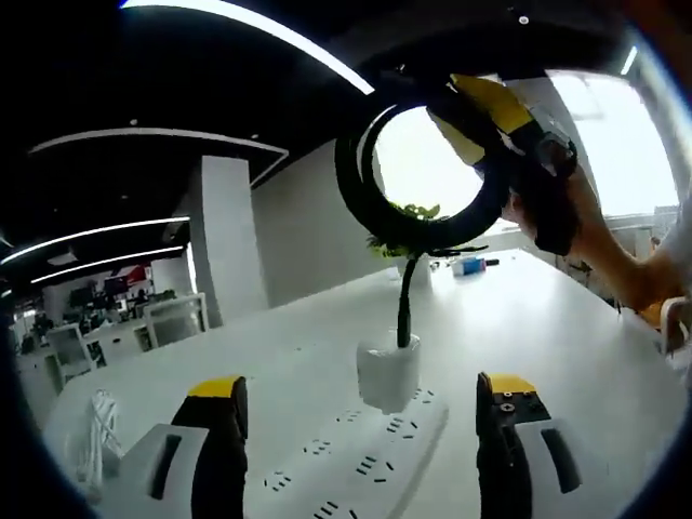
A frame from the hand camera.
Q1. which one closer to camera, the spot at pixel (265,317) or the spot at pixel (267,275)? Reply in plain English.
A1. Between the spot at pixel (265,317) and the spot at pixel (267,275), the one that comes first in depth is the spot at pixel (265,317).

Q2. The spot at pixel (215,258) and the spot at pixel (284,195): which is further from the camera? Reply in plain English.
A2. Ranking the spot at pixel (215,258) and the spot at pixel (284,195) by depth, the farther comes out as the spot at pixel (284,195).

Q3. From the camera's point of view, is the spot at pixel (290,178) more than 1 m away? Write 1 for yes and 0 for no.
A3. 1

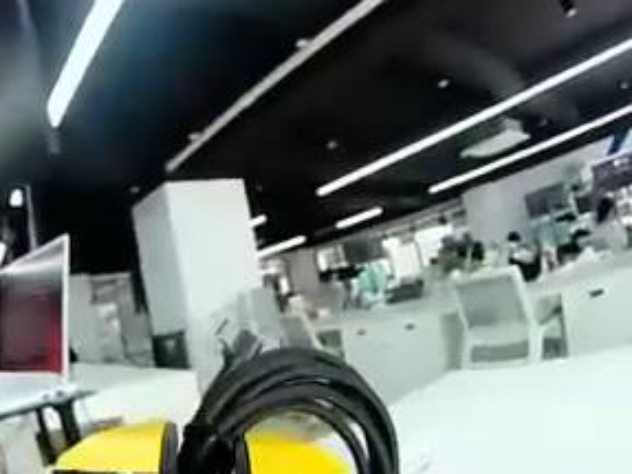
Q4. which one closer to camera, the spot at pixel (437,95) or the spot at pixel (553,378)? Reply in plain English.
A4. Between the spot at pixel (437,95) and the spot at pixel (553,378), the one that comes first in depth is the spot at pixel (553,378).

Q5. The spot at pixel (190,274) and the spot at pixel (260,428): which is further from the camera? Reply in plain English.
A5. Ranking the spot at pixel (190,274) and the spot at pixel (260,428) by depth, the farther comes out as the spot at pixel (190,274).

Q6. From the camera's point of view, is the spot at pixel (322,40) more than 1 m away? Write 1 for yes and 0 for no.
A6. 1

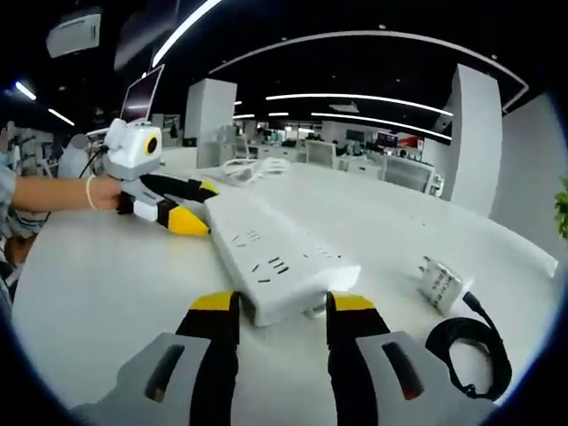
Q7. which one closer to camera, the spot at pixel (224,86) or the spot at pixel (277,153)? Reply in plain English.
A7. Between the spot at pixel (224,86) and the spot at pixel (277,153), the one that comes first in depth is the spot at pixel (277,153).

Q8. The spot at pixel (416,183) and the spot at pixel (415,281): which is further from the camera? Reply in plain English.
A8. Ranking the spot at pixel (416,183) and the spot at pixel (415,281) by depth, the farther comes out as the spot at pixel (416,183).

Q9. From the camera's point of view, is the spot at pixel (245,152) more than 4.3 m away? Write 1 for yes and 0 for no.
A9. 0

